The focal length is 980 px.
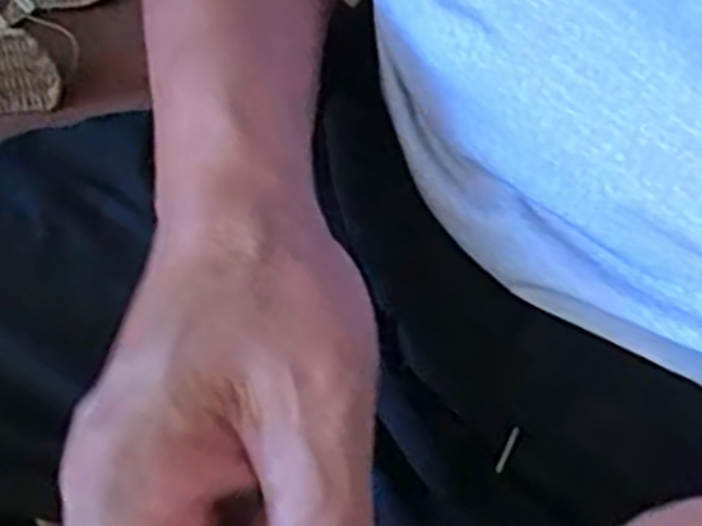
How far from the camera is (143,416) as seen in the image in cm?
22.3

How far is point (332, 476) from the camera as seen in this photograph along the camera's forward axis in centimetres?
22.4

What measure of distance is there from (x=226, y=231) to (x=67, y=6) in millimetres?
902

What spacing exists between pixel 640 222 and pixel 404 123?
9.6cm

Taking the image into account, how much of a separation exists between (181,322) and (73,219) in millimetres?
163

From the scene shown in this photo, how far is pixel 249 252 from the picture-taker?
0.247m

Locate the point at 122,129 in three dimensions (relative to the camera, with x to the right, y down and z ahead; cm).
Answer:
(-9.8, -5.7, 41.5)

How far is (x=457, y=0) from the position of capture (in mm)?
300

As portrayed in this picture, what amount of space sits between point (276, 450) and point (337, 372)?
2.3cm

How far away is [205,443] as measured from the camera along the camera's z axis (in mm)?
227

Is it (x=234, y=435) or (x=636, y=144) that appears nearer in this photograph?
(x=234, y=435)

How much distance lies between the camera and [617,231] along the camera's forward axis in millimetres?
283

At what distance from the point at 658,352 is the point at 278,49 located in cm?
15.1

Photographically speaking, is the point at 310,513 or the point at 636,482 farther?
the point at 636,482

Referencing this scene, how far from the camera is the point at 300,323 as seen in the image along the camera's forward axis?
23.4 cm

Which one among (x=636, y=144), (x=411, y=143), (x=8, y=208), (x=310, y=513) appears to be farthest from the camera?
(x=8, y=208)

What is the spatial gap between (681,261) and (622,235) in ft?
0.057

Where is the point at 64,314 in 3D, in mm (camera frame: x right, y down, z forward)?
(-105, 19, 358)

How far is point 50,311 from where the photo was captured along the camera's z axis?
35.8 cm

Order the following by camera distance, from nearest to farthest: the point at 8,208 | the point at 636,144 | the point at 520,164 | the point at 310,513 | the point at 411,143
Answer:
the point at 310,513
the point at 636,144
the point at 520,164
the point at 411,143
the point at 8,208

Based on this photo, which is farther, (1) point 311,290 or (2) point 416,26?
(2) point 416,26

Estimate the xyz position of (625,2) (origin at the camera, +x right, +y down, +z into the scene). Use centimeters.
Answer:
(7.3, -6.9, 25.9)

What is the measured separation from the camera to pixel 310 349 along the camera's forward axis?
0.231 m
